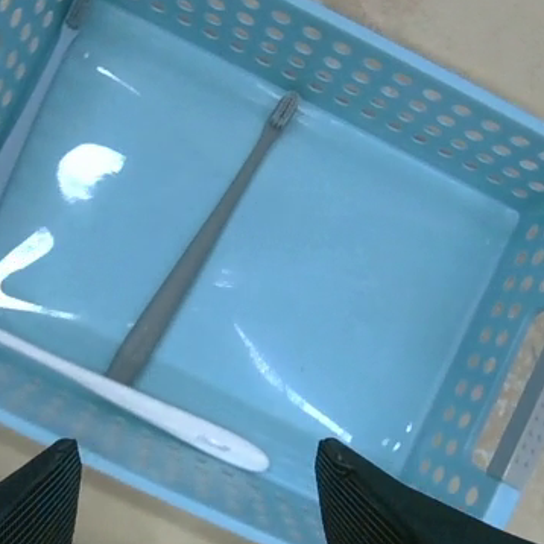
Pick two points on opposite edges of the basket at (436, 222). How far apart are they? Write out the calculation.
True size: about 21.0 cm
Edges: (122, 480), (349, 21)
Size in pixels = sqrt((349 - 122)^2 + (480 - 21)^2) = 512 px
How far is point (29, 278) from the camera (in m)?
0.34
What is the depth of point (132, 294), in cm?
34.8
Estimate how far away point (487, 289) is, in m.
0.36
